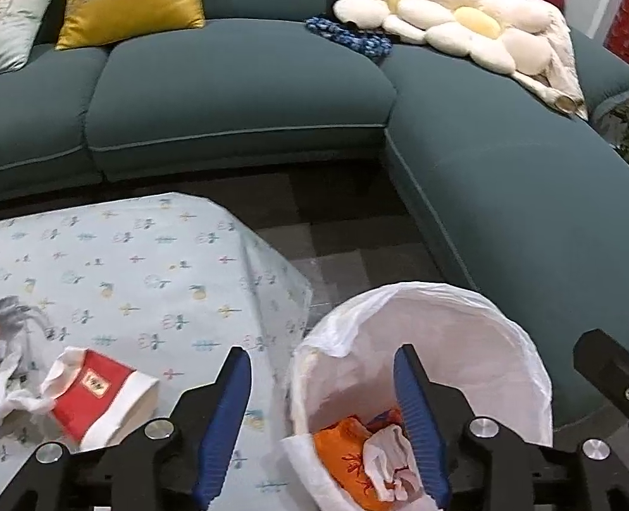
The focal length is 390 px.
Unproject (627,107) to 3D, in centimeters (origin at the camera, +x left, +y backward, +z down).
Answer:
(-133.7, -117.5, -63.4)

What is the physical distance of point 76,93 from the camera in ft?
2.295

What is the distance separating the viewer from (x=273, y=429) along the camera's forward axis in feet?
0.974

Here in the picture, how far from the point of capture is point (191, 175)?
1.115 metres

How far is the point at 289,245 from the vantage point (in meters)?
1.021

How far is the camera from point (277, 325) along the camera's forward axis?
48.7 cm

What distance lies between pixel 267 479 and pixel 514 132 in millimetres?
829

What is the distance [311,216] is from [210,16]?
0.703 m

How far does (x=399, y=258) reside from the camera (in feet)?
3.436

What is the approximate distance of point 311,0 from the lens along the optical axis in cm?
108.0

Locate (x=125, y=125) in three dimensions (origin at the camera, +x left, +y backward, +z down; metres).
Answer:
(0.388, -0.701, -0.265)

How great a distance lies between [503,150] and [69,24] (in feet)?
3.821

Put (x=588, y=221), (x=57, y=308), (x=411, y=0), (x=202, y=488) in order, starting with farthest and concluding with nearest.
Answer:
(x=411, y=0), (x=588, y=221), (x=57, y=308), (x=202, y=488)

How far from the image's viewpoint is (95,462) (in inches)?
2.83

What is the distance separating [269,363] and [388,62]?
0.903 meters

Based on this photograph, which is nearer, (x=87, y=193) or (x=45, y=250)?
(x=45, y=250)

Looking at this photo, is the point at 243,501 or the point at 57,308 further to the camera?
the point at 57,308

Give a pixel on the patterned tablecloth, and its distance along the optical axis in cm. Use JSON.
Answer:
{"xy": [98, 272], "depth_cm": 36.7}
